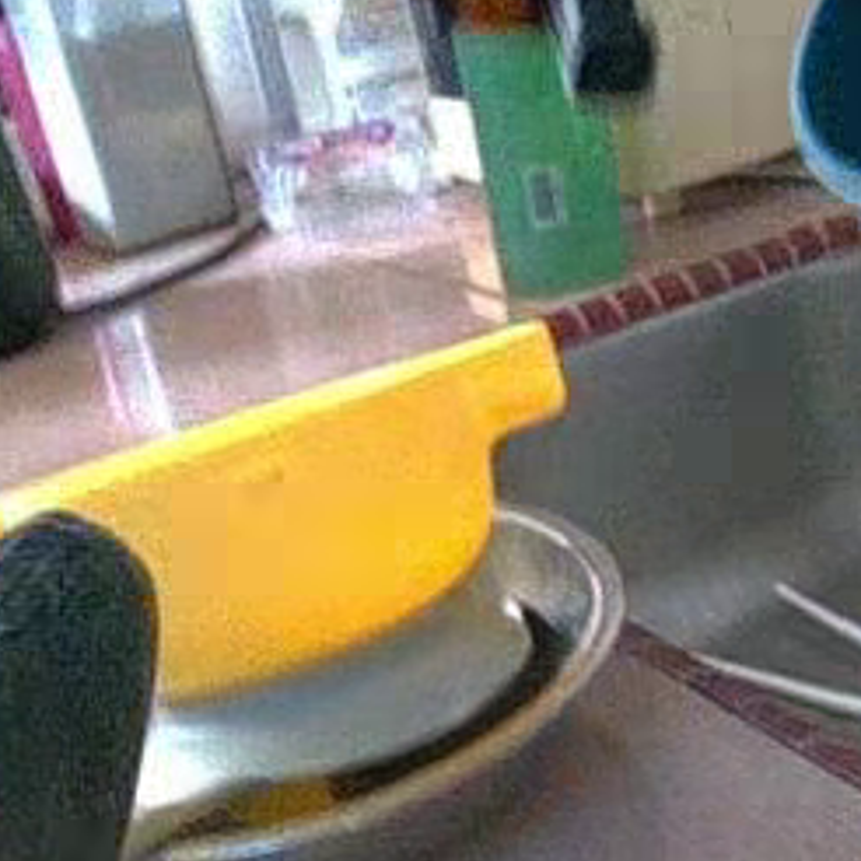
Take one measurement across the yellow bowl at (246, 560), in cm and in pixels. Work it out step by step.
Actual size ≈ 4.9 cm
Endpoints: (203, 428), (284, 674)
Size in the image = sqrt((284 - 203)^2 + (674 - 428)^2) = 259 px
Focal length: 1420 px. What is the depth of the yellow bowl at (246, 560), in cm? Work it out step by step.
Distance = focal length * actual size / size in the image = 1420 * 4.9 / 259 = 26.9 cm
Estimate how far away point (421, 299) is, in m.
0.651
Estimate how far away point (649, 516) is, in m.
0.609
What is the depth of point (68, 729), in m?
0.082
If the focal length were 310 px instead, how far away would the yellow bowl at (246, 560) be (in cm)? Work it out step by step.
Distance = focal length * actual size / size in the image = 310 * 4.9 / 259 = 5.9 cm
